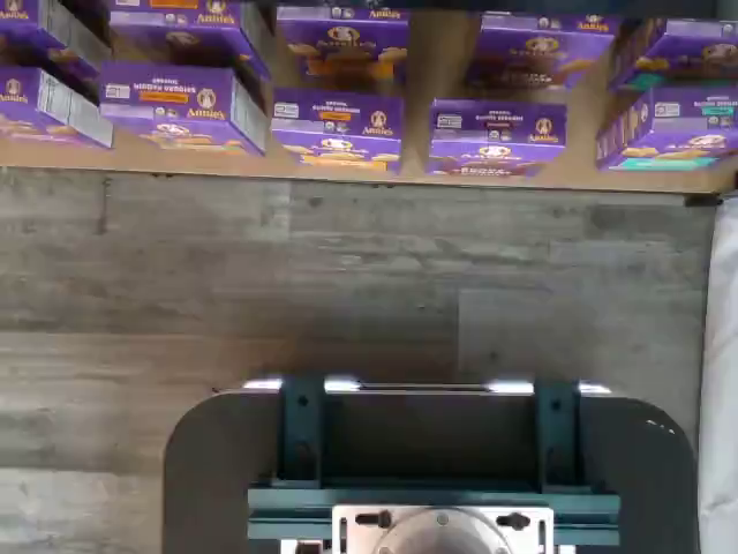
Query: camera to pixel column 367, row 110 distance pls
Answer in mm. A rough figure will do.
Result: 724 millimetres
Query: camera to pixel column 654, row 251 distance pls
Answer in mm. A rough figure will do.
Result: 993 millimetres
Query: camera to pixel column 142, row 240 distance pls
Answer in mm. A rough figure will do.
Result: 1012 millimetres
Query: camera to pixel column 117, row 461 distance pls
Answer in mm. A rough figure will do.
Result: 1014 millimetres
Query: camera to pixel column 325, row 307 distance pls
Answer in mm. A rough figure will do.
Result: 1006 millimetres
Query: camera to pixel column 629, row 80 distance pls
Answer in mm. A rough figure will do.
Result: 868 millimetres
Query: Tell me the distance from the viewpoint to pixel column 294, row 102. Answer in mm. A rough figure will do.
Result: 725 millimetres
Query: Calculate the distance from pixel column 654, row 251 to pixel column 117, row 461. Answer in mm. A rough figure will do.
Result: 828 millimetres
